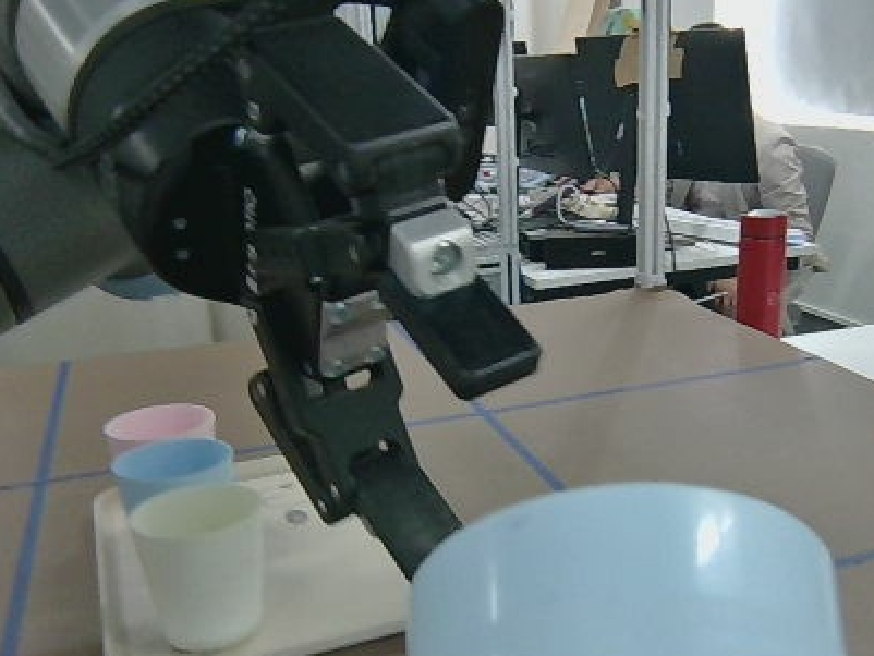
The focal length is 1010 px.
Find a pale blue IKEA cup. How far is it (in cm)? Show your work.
Pixel: (164, 465)
Edges: (118, 485), (232, 448)
Span in pixels = sqrt((232 - 118)^2 + (485 - 448)^2) = 120 px
Actual span: about 7.6 cm
Distance = focal length * actual span / span in pixels = 1010 * 7.6 / 120 = 64.0 cm
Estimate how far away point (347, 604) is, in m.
0.654
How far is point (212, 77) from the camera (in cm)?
32.0
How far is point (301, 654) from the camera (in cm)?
59.8
